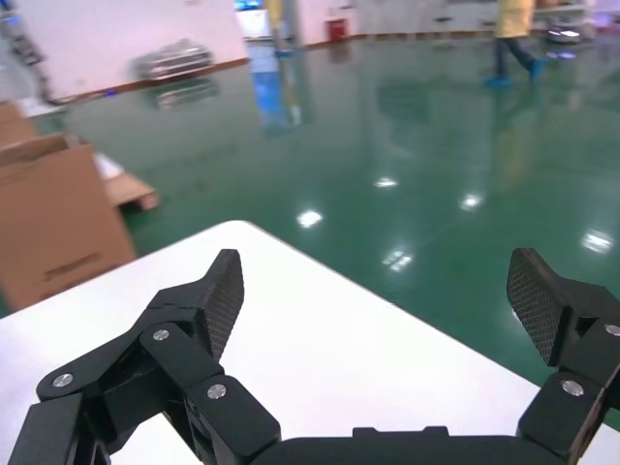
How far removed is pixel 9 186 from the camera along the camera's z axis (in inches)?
54.95

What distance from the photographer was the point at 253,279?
0.790 meters

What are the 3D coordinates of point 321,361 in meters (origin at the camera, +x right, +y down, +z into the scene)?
(0.017, 0.183, 0.597)

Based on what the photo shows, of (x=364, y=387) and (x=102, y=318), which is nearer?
(x=364, y=387)

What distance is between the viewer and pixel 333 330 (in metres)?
0.644

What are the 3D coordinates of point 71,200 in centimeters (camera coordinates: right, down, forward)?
(-79.6, -10.8, 149.8)

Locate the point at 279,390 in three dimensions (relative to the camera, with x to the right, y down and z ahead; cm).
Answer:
(-3.9, 21.1, 56.6)

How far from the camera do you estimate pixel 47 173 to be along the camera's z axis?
1.434 metres

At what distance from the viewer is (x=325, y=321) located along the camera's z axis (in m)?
0.664

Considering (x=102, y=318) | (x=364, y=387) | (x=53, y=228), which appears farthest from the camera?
(x=53, y=228)

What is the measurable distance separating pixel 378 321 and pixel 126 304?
0.452 meters

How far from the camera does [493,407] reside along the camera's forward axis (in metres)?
0.484

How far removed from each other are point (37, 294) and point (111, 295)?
95.4 centimetres

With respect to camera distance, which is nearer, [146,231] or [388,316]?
[388,316]

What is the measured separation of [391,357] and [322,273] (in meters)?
0.241

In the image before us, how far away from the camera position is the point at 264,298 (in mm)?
738

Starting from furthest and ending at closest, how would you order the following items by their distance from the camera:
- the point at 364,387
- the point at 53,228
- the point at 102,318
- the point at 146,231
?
the point at 146,231 > the point at 53,228 > the point at 102,318 > the point at 364,387

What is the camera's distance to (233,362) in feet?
2.018

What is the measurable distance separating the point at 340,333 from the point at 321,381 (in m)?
0.088

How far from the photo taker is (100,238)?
160.1 cm

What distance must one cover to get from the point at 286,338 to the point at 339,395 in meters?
0.137

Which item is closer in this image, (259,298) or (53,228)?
(259,298)

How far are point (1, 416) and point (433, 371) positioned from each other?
59.3cm
